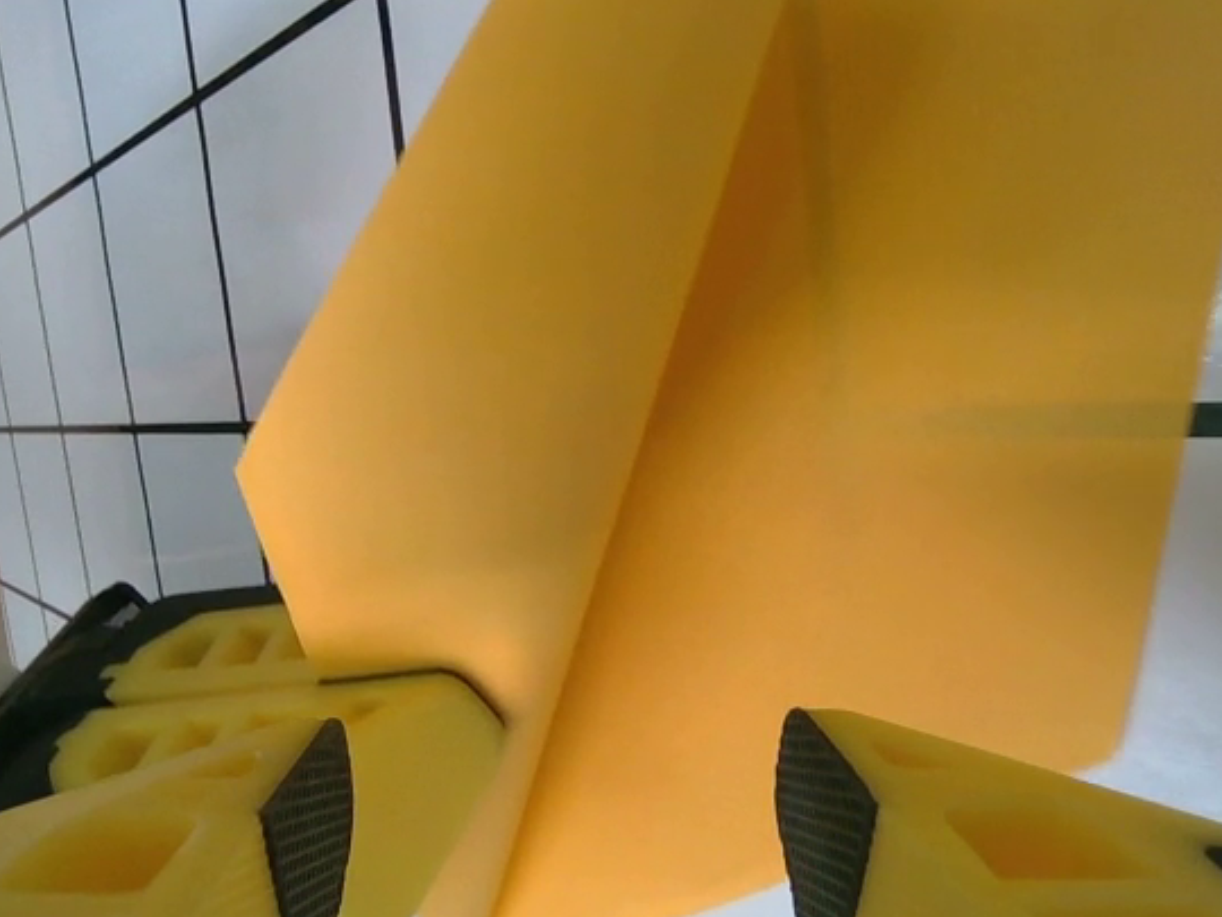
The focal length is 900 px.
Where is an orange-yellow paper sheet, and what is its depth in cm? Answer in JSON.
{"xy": [885, 490], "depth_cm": 12.8}
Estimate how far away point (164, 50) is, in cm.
27.8
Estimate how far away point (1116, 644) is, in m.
0.11
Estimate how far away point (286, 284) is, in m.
0.24
